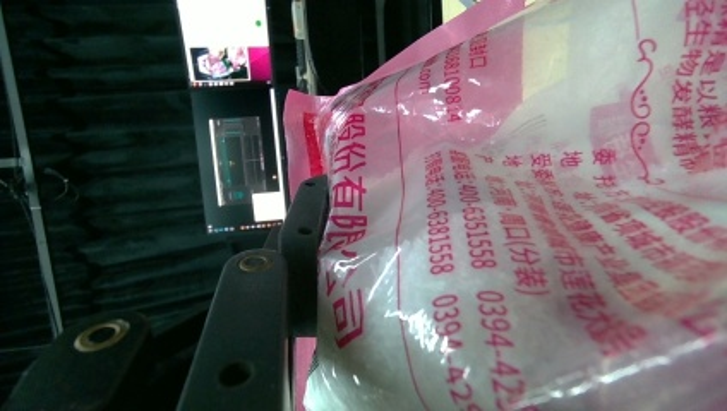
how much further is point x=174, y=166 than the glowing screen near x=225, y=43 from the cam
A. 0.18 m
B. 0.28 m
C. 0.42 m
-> C
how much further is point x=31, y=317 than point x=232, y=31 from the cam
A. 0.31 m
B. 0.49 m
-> B
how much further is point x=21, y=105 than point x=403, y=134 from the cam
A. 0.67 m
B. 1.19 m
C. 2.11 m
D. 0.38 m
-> C
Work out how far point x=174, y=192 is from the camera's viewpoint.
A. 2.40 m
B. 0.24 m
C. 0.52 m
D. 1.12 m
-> A
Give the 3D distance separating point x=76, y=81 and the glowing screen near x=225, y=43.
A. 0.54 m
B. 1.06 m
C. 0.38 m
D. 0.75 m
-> B
